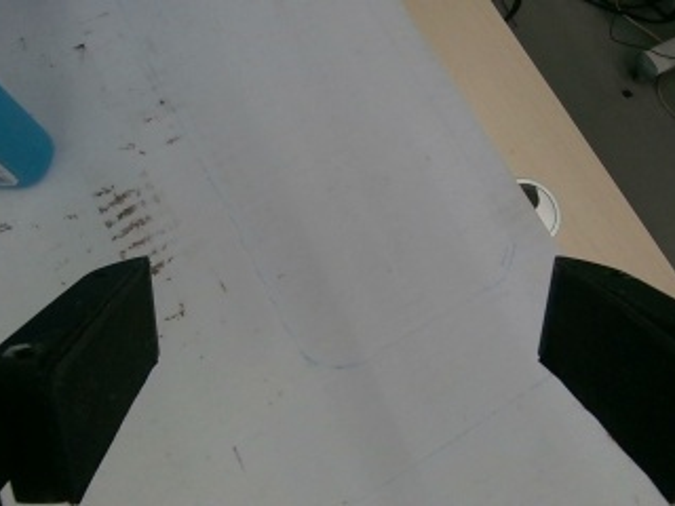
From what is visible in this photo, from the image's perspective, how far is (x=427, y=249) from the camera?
0.33 meters

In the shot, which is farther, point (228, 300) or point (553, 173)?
point (553, 173)

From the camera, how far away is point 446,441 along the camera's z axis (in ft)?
1.00

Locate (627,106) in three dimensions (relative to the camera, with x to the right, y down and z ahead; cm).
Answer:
(72.2, -36.6, 119.0)

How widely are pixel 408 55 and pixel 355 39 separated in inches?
1.73

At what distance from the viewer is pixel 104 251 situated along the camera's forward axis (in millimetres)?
296

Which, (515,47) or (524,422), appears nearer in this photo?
(524,422)

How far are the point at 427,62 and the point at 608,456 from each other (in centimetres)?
31.4

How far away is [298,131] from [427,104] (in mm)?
104

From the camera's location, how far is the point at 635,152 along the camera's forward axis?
1.16 meters

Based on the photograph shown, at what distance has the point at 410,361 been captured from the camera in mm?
312

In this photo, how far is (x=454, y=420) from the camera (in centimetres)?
30.8

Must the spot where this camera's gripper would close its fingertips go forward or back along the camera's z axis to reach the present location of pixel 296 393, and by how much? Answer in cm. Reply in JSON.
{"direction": "forward", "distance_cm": 18.3}

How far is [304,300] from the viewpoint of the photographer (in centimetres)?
31.0

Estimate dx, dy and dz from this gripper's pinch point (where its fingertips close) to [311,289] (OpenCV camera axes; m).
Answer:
(-0.019, 0.019, 0.200)

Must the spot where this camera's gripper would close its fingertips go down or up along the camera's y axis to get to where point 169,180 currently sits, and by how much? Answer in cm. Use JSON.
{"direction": "up", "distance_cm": 5.8}

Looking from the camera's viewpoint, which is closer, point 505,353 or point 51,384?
point 51,384

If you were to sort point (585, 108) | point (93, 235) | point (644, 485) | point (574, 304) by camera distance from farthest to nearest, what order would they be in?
point (585, 108)
point (644, 485)
point (93, 235)
point (574, 304)

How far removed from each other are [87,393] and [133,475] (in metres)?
0.25

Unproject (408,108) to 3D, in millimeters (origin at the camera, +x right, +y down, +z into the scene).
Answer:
(54, -111, 356)

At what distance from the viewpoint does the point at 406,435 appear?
301mm

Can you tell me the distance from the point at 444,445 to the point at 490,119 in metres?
0.26

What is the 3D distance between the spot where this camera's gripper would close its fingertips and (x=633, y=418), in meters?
0.06

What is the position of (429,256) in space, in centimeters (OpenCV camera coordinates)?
(6.5, 0.2, 33.2)

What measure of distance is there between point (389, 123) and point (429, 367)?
181 millimetres

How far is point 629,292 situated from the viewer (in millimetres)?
80

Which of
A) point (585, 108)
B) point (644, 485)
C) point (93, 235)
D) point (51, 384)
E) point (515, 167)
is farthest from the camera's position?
point (585, 108)
